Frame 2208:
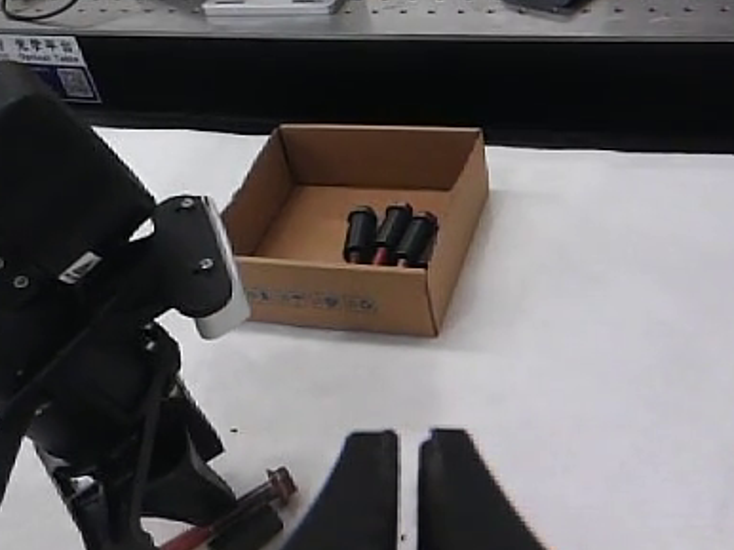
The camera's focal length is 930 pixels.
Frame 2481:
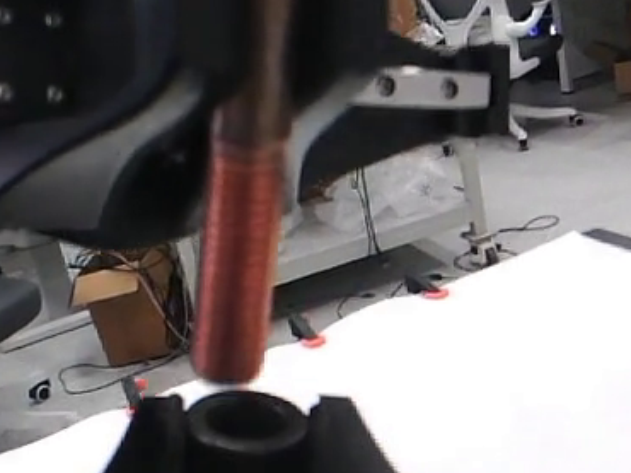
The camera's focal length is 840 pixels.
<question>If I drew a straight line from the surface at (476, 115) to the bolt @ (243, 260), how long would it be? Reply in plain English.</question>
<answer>The distance of the surface at (476, 115) from the bolt @ (243, 260) is about 8.5 cm.</answer>
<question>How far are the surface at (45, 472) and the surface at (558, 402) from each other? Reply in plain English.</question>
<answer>Measured in 3D, the distance from the surface at (45, 472) to the surface at (558, 402) is 37.6 cm.</answer>
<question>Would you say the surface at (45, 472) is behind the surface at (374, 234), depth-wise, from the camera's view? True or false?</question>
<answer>False</answer>
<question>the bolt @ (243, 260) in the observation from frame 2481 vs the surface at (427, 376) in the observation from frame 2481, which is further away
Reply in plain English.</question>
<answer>As for the bolt @ (243, 260) in the observation from frame 2481 and the surface at (427, 376) in the observation from frame 2481, the farther away is the surface at (427, 376) in the observation from frame 2481.</answer>
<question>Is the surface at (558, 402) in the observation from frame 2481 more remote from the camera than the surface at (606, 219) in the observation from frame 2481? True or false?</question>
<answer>False</answer>
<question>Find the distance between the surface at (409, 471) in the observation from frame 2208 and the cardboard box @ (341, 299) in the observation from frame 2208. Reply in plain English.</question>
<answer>The estimated distance from the cardboard box @ (341, 299) in the observation from frame 2208 to the surface at (409, 471) in the observation from frame 2208 is 42.2 cm.</answer>
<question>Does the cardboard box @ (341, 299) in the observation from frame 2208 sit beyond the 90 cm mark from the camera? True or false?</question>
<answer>False</answer>
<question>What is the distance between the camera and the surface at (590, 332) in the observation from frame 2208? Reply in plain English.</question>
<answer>The camera's distance to the surface at (590, 332) in the observation from frame 2208 comes out to 51.3 cm.</answer>
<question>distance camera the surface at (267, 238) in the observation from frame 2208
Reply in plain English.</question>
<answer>The surface at (267, 238) in the observation from frame 2208 sits 63.1 cm from the camera.</answer>
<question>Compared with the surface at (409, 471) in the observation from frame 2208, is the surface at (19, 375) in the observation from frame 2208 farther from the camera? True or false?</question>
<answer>True</answer>
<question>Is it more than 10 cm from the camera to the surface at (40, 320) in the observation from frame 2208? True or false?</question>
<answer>True</answer>
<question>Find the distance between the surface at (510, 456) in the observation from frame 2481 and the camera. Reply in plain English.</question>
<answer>The photo places the surface at (510, 456) in the observation from frame 2481 at a depth of 53.4 cm.</answer>
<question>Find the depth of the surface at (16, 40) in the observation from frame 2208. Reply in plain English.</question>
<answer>The photo places the surface at (16, 40) in the observation from frame 2208 at a depth of 87.3 cm.</answer>
